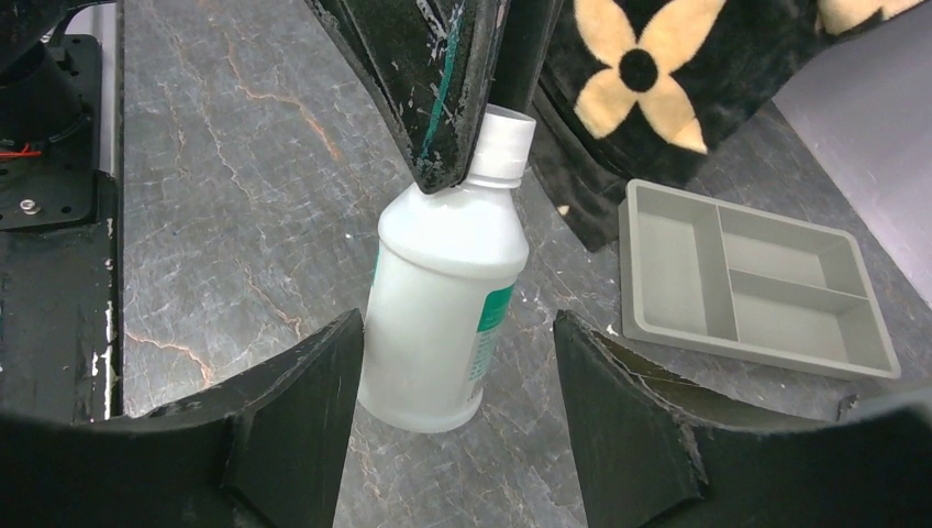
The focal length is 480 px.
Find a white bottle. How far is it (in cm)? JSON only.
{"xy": [451, 261], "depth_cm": 12.5}
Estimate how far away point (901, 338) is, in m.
0.447
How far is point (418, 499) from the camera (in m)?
0.305
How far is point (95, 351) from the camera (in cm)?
30.8
